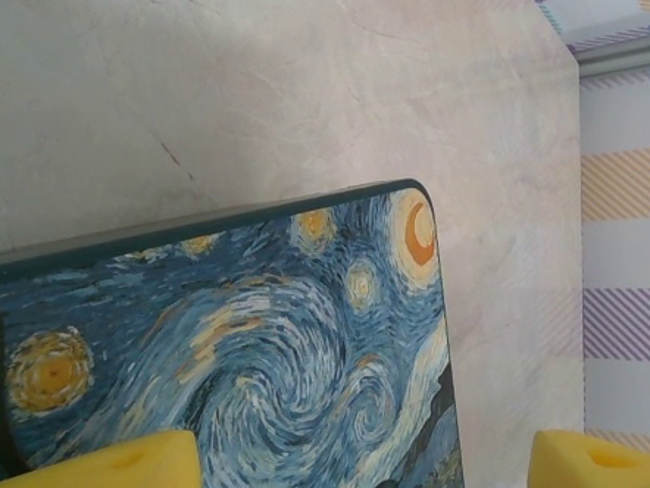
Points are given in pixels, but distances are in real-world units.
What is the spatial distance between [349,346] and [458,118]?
0.286 m

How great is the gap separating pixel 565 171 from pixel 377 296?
0.535m

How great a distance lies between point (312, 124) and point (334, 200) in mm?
125

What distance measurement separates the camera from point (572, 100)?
2.193ft

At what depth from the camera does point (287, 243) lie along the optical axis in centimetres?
13.2

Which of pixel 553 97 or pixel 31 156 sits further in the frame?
pixel 553 97

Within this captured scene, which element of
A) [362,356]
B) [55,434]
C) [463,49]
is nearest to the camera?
[55,434]

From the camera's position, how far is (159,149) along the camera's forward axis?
7.80 inches

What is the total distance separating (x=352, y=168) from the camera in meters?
0.289

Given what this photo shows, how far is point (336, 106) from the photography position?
28.1cm

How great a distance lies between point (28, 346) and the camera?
87 millimetres

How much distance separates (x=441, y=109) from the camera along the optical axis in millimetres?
376

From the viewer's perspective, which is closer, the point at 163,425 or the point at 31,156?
the point at 163,425

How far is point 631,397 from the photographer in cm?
68.4

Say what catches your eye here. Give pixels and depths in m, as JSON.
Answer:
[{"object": "box", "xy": [340, 287], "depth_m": 0.148}]

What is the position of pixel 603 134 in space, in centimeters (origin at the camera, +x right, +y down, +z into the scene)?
(36.7, -14.4, 73.6)

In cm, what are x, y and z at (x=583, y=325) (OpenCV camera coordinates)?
(30.2, 9.6, 65.8)

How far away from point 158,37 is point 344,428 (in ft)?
0.467
